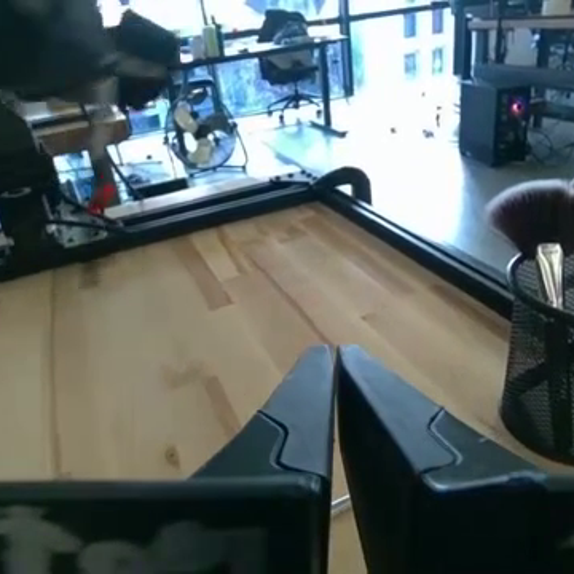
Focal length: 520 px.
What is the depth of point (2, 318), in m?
0.516
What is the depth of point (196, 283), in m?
0.539
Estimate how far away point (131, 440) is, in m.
0.346
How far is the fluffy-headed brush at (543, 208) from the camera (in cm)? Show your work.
Physical span ~ 3.6 cm
Edge pixels: (543, 181), (545, 243)
Apparent span = sqrt((545 - 543)**2 + (243 - 181)**2) = 62 px
Depth = focal length * physical span / apparent span = 520 * 3.6 / 62 = 30.2 cm
